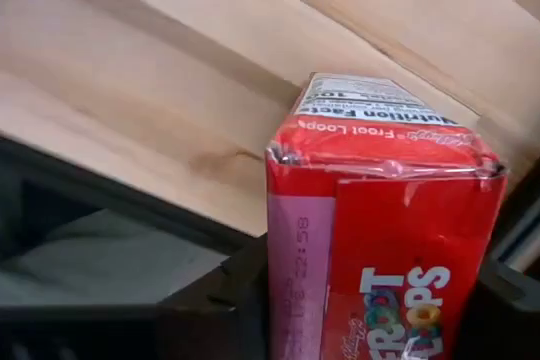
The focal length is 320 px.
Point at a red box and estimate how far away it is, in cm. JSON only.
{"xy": [385, 230], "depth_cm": 5.8}
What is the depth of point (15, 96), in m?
0.160
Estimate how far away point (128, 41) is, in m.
0.153
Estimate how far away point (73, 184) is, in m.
0.179
